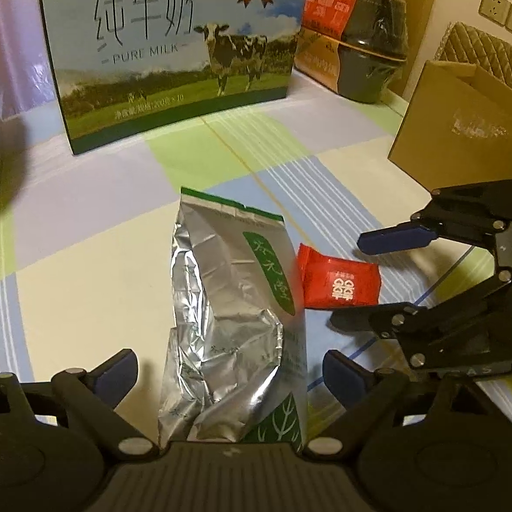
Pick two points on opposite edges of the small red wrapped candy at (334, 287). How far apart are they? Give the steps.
Actual span ≈ 3.6 cm
Edge pixels: (329, 310), (342, 258)
Span in pixels = sqrt((342 - 329)^2 + (310 - 258)^2) = 54 px
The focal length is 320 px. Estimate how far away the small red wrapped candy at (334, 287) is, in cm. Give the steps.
Depth = focal length * actual span / span in pixels = 320 * 3.6 / 54 = 21.3 cm
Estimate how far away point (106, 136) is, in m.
0.28
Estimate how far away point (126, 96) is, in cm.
26.2
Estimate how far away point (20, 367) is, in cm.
16.9
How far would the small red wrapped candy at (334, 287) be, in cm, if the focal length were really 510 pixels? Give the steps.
Depth = focal length * actual span / span in pixels = 510 * 3.6 / 54 = 34.0 cm
